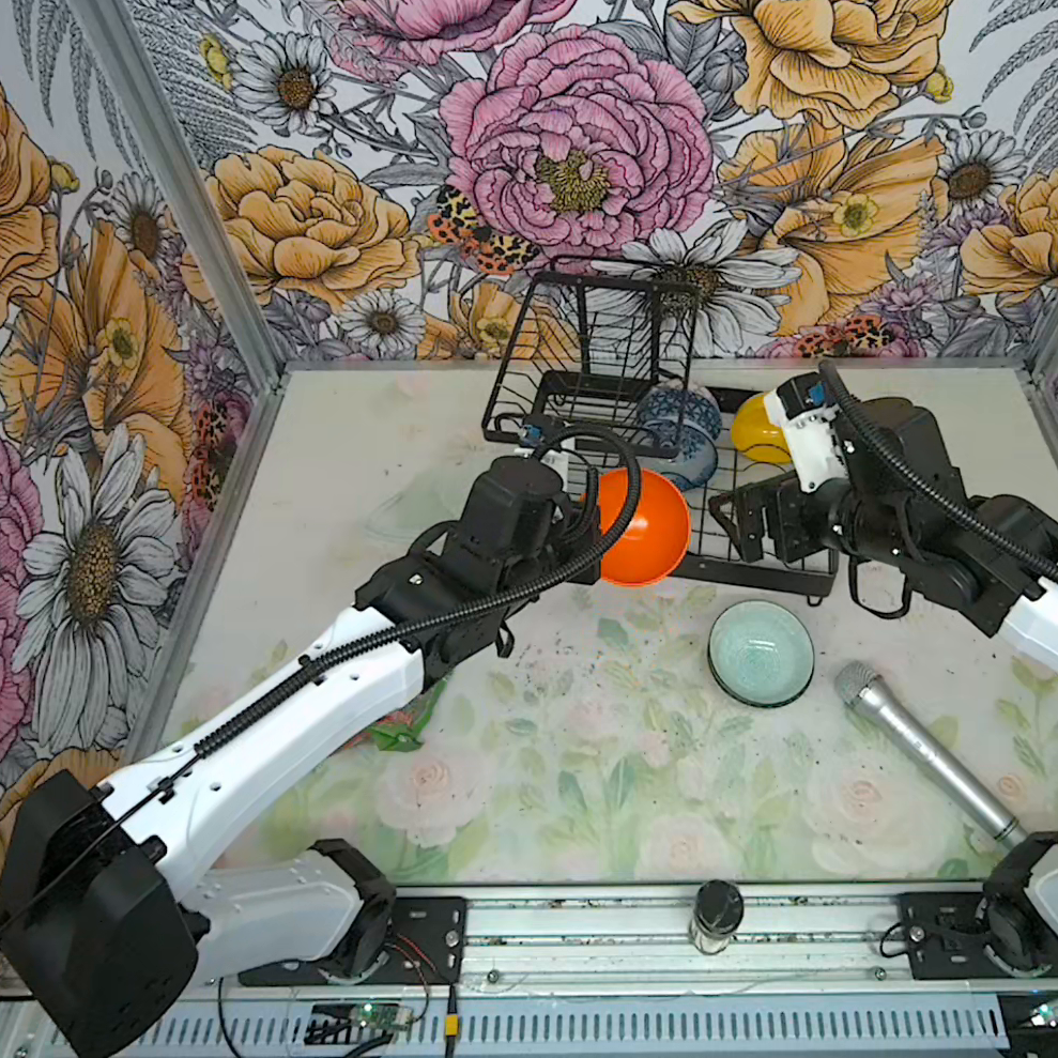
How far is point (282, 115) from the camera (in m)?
0.974
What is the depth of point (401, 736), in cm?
82.7
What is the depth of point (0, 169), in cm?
73.5
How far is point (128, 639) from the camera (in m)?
0.928
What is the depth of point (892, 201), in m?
1.064
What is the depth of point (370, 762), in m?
0.862
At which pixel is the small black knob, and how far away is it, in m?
(718, 904), 0.686 m
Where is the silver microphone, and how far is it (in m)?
(860, 681), 0.880 m
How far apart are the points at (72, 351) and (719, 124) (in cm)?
75.8
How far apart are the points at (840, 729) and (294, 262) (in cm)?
93.2
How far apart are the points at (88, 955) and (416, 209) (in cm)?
87.8
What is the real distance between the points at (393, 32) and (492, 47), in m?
0.109
